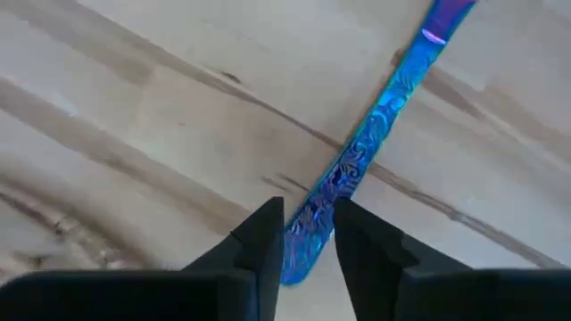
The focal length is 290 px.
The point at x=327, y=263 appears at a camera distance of 12.9cm.
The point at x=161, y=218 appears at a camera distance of 13.2cm.
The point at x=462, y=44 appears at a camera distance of 11.1cm.
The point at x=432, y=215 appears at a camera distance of 12.2cm.
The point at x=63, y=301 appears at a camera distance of 3.4cm.
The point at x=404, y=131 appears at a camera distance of 11.8cm.
